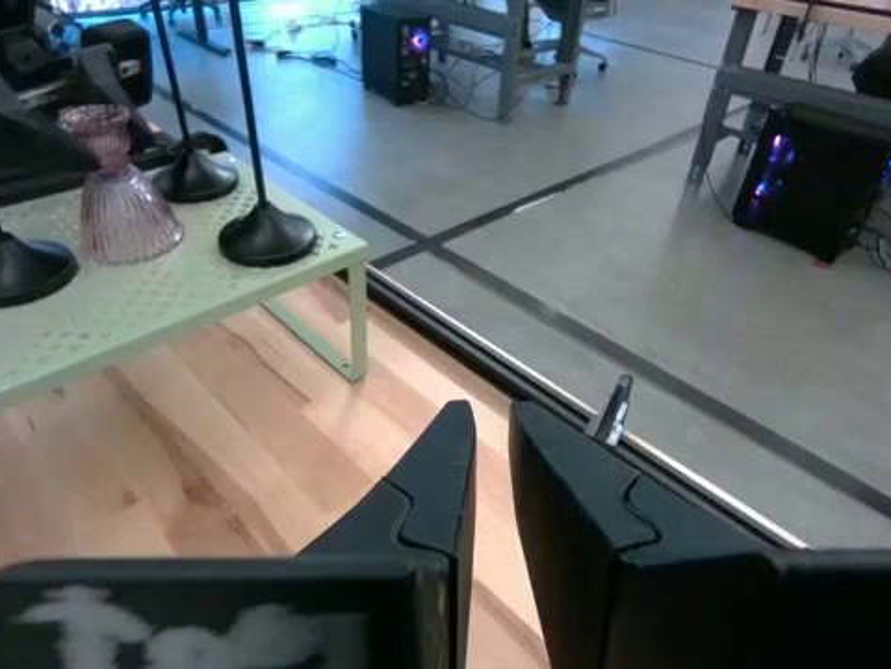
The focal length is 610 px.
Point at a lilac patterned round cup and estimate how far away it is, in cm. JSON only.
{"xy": [134, 231], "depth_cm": 40.0}
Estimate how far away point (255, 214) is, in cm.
41.6
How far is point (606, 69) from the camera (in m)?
4.21
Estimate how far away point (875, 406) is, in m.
1.77
